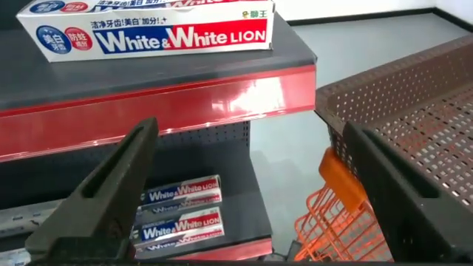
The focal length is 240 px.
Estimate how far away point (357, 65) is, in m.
1.758
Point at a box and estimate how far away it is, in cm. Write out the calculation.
Pixel: (86, 29)
Edges: (27, 31), (272, 31)
Size in pixels = 272 − 27 = 245 px
Real size ≈ 21.4 cm
Depth = focal length × real size ÷ size in pixels = 240 × 21.4 ÷ 245 = 21.0 cm
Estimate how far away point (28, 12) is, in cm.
20.2
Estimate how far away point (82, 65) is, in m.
0.227
